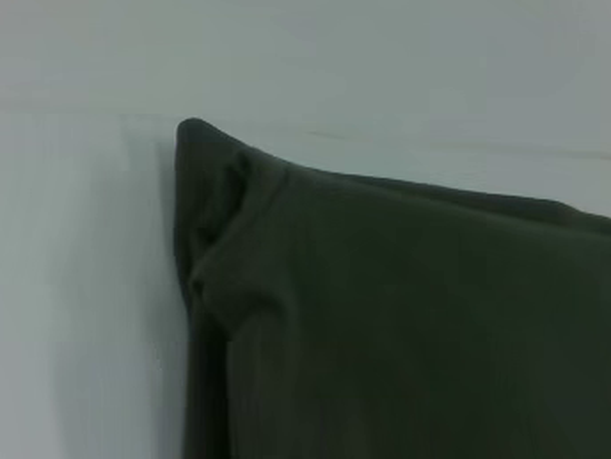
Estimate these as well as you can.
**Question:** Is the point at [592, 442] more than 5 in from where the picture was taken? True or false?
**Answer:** true

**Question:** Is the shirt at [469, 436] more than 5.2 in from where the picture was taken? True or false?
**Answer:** true

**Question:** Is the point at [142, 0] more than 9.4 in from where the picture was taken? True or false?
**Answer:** true

